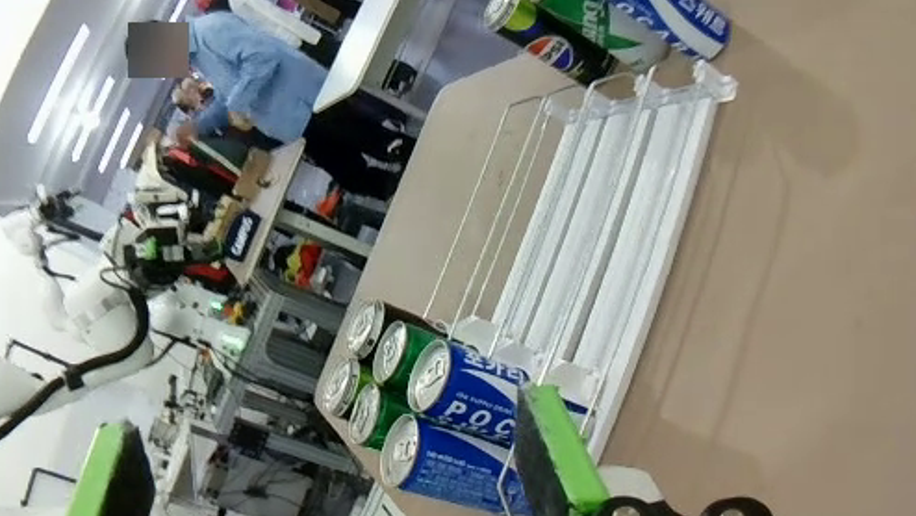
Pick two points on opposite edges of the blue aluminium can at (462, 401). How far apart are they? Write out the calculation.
Real size ≈ 5.2 cm
Edges: (454, 427), (479, 355)
Size in pixels = sqrt((479 - 454)^2 + (427 - 355)^2) = 76 px
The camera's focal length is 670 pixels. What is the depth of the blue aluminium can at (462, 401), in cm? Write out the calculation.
Distance from the camera = focal length * real size / size in pixels = 670 * 5.2 / 76 = 45.8 cm
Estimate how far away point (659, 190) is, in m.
0.518
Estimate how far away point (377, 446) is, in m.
0.510
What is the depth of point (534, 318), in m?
0.608
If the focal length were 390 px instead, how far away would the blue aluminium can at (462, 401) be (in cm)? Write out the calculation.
Distance from the camera = focal length * real size / size in pixels = 390 * 5.2 / 76 = 26.7 cm
